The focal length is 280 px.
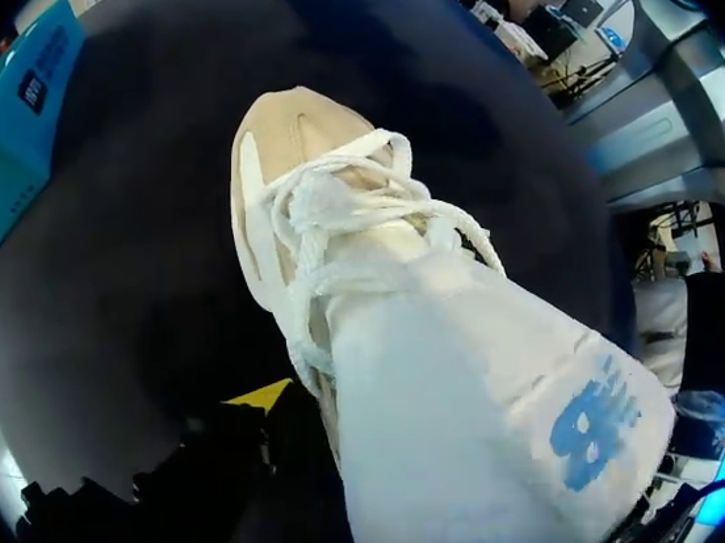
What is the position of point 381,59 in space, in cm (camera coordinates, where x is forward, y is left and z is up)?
(22.3, -2.0, 21.7)

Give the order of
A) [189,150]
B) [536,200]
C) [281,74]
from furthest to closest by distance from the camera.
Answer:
[536,200]
[281,74]
[189,150]

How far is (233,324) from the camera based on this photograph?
165 mm

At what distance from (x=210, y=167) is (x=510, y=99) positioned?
336 millimetres

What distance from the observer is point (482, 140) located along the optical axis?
0.233 meters

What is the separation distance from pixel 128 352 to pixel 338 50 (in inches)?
12.80

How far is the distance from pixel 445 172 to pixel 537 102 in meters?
0.239

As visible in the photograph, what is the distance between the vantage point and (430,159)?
0.215m

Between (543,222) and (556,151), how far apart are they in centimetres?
12.3

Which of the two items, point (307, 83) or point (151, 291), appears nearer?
point (151, 291)

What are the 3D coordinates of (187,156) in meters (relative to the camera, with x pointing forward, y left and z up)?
(0.171, 0.135, 0.090)

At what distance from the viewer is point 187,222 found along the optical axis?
0.166 metres

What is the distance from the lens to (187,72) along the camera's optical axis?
17.7 cm

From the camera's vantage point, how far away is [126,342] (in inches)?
5.60

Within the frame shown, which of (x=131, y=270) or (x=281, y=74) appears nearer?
(x=131, y=270)

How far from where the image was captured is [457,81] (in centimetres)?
24.1

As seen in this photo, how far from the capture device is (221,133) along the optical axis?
17.9 centimetres
